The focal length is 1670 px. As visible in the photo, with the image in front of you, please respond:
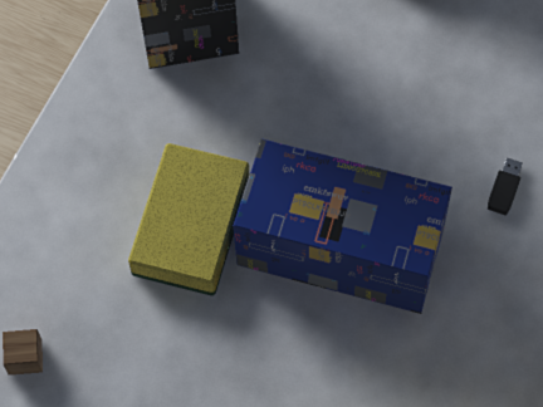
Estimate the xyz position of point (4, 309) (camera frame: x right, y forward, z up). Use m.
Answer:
(-0.186, 1.161, -0.074)

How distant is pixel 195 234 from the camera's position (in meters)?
1.15

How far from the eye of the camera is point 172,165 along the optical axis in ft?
3.85

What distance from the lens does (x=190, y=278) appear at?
1141 mm

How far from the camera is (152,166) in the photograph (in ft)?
3.95

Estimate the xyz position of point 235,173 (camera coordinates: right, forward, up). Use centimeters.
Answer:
(-2.5, 117.0, 2.1)

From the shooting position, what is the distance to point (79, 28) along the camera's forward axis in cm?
201.3

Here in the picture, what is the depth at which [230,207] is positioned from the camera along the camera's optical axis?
3.806 feet

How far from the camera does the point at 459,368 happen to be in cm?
113.9

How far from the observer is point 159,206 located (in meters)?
1.16

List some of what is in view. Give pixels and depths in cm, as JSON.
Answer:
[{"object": "sponge", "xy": [189, 219], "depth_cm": 115.7}, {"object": "USB stick", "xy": [505, 187], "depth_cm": 118.3}]
